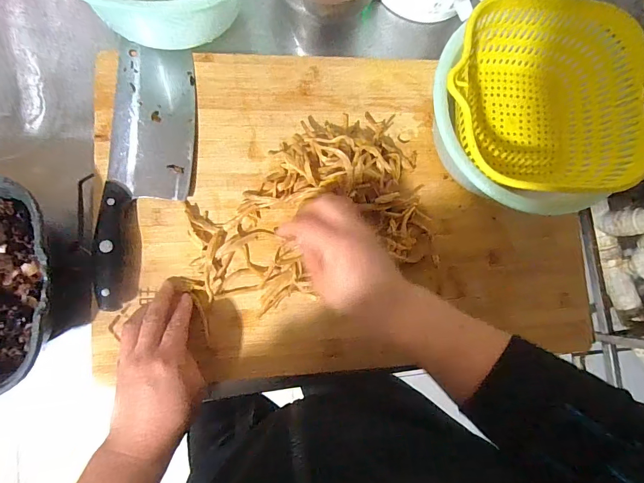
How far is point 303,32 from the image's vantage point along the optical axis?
1.716ft

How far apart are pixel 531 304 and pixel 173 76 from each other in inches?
19.39

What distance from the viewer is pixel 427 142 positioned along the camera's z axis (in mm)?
447

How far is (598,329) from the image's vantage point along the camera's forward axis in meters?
1.109

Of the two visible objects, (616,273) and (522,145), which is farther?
(616,273)

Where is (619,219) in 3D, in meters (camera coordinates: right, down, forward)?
(0.895, -0.065, 1.126)

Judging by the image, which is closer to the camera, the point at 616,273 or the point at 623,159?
the point at 623,159

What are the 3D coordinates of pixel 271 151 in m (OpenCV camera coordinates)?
(-0.057, -0.102, 0.423)

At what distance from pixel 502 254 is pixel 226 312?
1.085ft

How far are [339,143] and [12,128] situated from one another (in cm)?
37.1

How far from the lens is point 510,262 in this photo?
452 millimetres

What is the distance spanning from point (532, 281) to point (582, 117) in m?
0.196

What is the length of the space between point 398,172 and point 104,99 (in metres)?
0.337

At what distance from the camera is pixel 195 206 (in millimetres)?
407

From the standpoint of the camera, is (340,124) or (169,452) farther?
(340,124)

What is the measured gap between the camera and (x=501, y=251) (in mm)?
453

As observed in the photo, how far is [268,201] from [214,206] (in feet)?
0.200

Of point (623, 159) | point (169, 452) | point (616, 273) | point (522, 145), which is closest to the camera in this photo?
point (169, 452)

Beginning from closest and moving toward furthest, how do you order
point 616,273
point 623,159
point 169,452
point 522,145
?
point 169,452 < point 623,159 < point 522,145 < point 616,273

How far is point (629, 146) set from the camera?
1.229ft

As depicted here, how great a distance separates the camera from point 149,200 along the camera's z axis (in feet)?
1.314

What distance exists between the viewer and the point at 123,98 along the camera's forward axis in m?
0.409

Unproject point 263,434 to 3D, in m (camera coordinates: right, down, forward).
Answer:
(-0.053, 0.174, 0.337)
